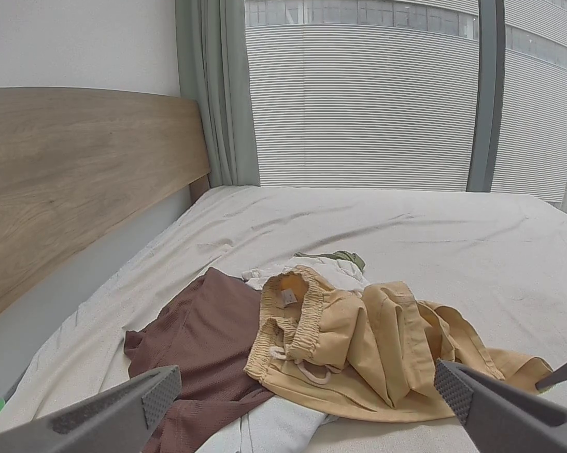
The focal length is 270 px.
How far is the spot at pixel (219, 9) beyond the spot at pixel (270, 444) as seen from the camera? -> 83 cm.
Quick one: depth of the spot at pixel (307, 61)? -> 131 cm.
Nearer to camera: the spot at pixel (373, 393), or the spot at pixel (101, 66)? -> The spot at pixel (373, 393).
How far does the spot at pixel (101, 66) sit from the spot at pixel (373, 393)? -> 107 cm.
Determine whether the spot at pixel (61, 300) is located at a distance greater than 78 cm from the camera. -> No.
